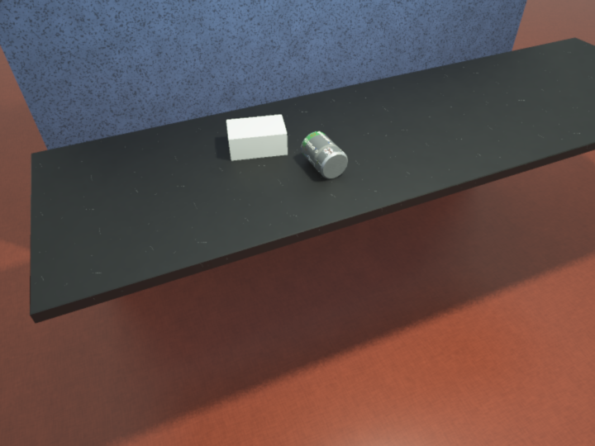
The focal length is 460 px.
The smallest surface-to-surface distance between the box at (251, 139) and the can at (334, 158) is 1.7 inches.
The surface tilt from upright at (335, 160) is 0 deg.
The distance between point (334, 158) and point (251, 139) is 8.7 inches.
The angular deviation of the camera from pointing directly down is 48 deg.
